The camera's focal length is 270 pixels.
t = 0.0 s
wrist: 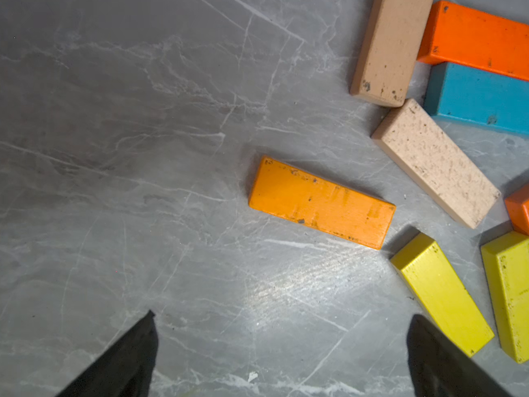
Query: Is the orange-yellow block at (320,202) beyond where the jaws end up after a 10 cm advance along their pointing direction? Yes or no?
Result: No
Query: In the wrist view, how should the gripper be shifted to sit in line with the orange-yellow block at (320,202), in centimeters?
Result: 2.1 cm to the right, 0.4 cm up
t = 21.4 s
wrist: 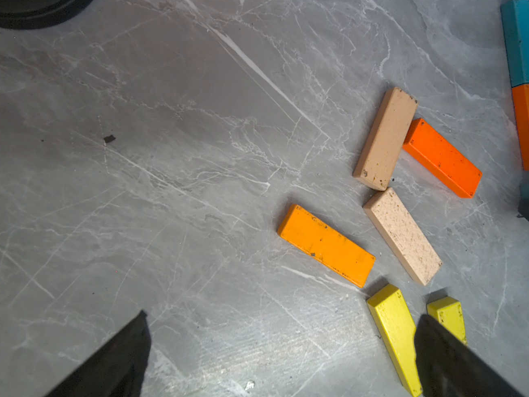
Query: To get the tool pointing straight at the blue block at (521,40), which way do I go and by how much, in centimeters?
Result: 26.3 cm to the right, 7.8 cm up
